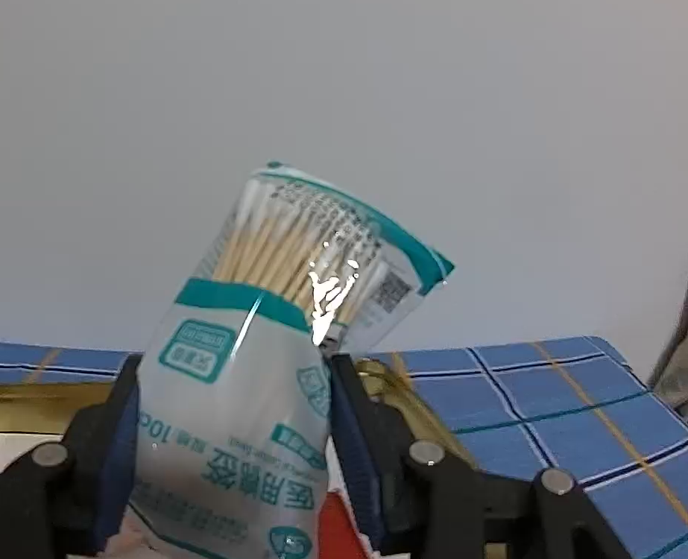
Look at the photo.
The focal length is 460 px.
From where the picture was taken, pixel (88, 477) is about 6 cm away.
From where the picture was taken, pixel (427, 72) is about 31 cm away.
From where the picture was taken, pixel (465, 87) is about 32 cm away.
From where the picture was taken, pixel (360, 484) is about 8 cm away.
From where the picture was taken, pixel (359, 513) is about 8 cm away.
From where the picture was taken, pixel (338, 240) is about 12 cm away.
